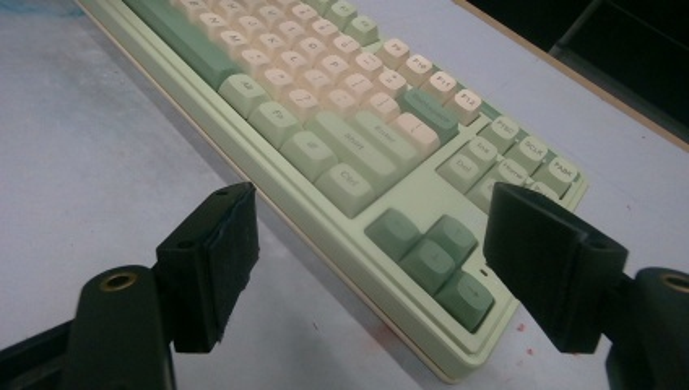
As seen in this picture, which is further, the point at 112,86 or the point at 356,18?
the point at 356,18

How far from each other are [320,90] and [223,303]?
13.7 centimetres

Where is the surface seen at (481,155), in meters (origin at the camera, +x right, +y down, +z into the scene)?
(0.072, -0.021, 0.184)

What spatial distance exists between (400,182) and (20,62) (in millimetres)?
199

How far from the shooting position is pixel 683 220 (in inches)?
10.81

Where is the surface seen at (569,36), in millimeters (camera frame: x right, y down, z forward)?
(889, -624, 1380)

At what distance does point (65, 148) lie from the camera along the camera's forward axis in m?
0.155

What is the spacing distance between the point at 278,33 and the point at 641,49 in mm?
1599

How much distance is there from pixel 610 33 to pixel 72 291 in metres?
1.725

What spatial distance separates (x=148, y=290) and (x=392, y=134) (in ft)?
0.457

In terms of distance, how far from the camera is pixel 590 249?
0.222ft

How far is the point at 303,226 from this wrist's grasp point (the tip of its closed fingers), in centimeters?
5.1

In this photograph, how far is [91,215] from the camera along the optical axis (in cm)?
14.0

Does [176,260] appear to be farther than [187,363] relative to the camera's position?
No

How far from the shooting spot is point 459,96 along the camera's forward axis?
0.208 m

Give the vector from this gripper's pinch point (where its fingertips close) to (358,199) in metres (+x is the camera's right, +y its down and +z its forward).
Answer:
(-0.003, -0.005, 0.037)

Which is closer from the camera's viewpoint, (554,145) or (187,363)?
(187,363)

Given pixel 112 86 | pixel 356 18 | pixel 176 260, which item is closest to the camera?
pixel 176 260

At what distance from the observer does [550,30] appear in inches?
55.95

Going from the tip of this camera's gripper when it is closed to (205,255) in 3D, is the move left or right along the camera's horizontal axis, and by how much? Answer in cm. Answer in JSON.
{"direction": "left", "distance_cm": 3.6}

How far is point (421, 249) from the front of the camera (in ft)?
0.462

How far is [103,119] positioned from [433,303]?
0.569 ft

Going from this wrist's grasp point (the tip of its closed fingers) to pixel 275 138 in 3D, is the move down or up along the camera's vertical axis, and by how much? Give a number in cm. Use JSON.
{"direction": "up", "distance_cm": 3.2}

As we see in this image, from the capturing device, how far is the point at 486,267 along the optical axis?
15.3 centimetres

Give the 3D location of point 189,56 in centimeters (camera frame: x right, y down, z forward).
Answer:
(-7.9, -7.1, 18.0)

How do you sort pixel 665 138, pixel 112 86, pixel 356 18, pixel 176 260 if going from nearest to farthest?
pixel 176 260 → pixel 112 86 → pixel 356 18 → pixel 665 138

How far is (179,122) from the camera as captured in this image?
18.3cm
